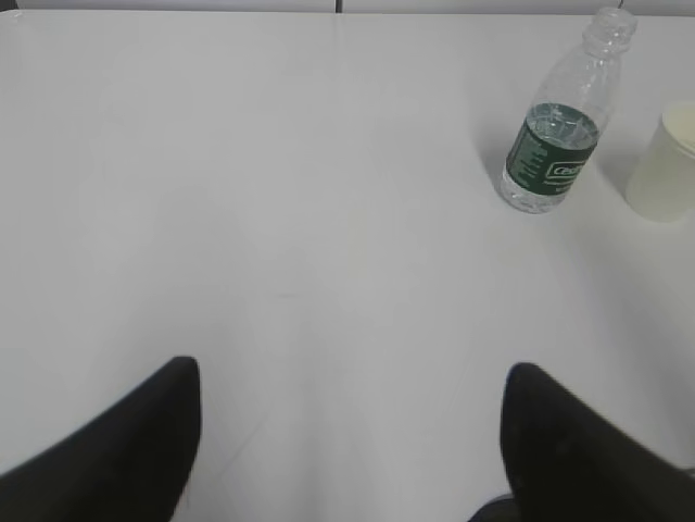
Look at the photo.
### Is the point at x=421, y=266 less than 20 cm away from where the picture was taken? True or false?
False.

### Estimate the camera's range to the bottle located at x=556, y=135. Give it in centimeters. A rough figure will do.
Maybe 41 cm.

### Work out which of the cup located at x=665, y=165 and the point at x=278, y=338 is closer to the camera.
The point at x=278, y=338 is closer to the camera.

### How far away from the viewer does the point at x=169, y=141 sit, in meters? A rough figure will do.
0.49 m.

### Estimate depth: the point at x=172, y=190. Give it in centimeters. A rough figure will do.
Around 46 cm.

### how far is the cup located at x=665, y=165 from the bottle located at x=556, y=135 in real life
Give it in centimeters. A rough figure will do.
Best guess: 10 cm.

